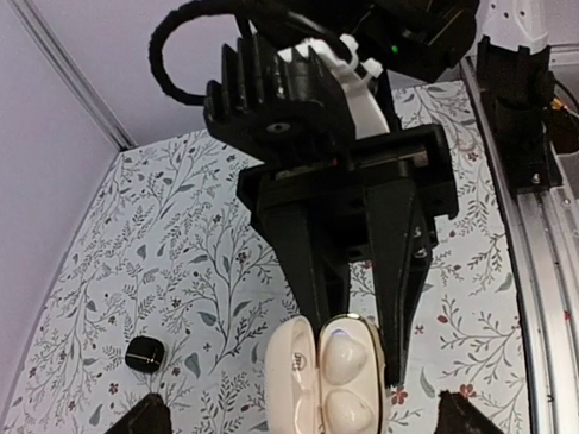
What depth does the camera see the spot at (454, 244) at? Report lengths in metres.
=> 0.419 metres.
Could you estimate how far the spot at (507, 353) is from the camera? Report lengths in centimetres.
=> 32.7 centimetres.
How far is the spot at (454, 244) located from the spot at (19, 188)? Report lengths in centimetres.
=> 69.9 centimetres.
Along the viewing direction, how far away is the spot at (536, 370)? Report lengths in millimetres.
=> 304 millimetres.
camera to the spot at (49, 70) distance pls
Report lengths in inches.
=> 27.3 inches.
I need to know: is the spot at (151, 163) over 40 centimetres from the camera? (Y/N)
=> Y.
